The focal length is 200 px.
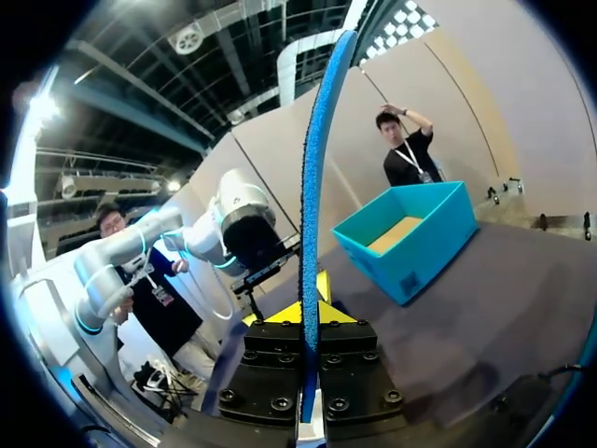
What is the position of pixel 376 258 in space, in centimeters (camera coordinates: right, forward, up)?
(12.1, 35.2, -5.3)

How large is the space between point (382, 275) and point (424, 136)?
1392 millimetres

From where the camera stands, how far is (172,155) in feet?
15.597

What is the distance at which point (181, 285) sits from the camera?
5.446 feet

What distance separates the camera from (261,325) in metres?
0.082

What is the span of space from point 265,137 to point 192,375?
304.2 cm

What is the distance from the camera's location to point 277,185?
5.345 feet

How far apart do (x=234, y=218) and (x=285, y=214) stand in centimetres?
143.5

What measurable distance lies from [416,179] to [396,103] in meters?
0.823

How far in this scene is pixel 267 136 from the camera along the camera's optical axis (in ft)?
5.159

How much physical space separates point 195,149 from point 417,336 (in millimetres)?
6458

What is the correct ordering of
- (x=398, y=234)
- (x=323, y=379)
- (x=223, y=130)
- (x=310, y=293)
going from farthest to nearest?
(x=223, y=130) → (x=398, y=234) → (x=310, y=293) → (x=323, y=379)

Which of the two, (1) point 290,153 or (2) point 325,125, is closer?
(2) point 325,125

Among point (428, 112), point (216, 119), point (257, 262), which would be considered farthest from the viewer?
point (216, 119)

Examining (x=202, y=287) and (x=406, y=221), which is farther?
(x=202, y=287)

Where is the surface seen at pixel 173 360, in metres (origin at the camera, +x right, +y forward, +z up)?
(-2.063, 1.870, -1.948)

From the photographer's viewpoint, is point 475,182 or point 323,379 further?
point 475,182

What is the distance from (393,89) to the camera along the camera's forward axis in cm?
141.9

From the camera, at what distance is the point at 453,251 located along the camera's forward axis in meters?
0.377

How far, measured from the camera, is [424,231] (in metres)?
0.352

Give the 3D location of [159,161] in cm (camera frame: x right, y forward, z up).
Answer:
(-475.0, 446.3, 213.0)

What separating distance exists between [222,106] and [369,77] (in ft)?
15.753

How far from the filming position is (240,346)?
585 millimetres
